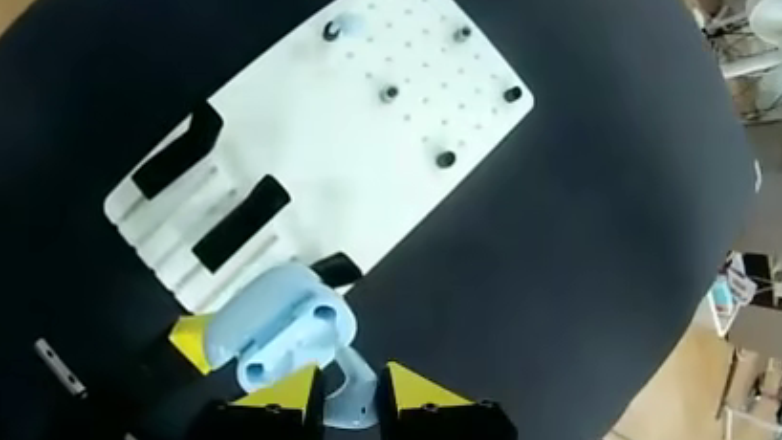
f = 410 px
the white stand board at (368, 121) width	0.16 m.
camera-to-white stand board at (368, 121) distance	0.27 m.
